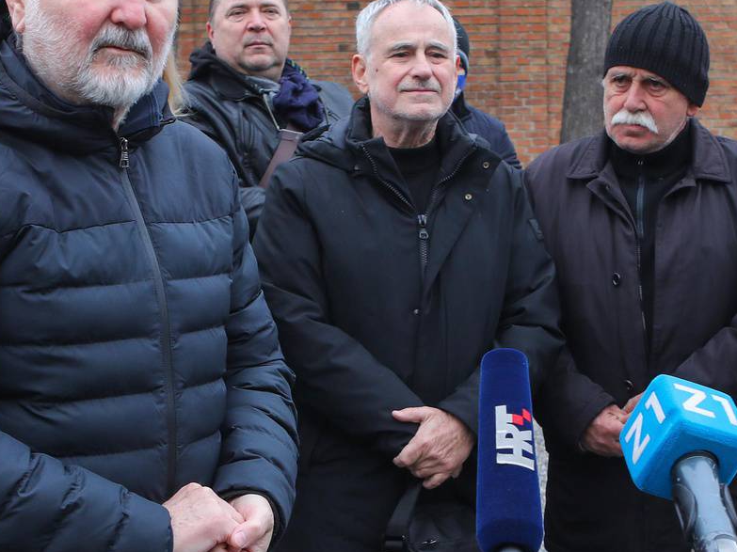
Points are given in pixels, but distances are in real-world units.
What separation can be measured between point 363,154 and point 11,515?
1.65 meters

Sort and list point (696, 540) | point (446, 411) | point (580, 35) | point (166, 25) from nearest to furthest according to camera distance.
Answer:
point (696, 540), point (166, 25), point (446, 411), point (580, 35)

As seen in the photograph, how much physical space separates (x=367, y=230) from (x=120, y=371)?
1303mm

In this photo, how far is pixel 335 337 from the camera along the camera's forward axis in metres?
3.48

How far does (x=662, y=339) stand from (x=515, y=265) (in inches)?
16.8

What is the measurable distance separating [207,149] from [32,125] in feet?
1.48

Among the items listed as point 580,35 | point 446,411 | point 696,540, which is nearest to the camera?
point 696,540

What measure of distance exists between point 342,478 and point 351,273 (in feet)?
1.69

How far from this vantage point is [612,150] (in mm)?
3863

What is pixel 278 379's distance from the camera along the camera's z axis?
9.02ft

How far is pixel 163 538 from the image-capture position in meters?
2.26

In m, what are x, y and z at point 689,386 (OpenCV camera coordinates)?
(0.50, 0.18, 2.24)

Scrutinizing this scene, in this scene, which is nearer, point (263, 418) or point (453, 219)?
point (263, 418)

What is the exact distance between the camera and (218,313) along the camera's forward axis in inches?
99.0

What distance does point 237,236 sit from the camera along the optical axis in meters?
2.69

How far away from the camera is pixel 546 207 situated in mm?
3878

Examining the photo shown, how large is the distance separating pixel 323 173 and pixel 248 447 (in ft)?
3.89

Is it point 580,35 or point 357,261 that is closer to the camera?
point 357,261

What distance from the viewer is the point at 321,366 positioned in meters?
3.44

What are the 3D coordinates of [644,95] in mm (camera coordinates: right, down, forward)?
(710, -464, 3728)

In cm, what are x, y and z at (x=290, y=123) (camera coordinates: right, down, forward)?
(-28, -55, 513)

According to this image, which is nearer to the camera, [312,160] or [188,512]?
[188,512]

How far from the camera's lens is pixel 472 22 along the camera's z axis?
17030mm
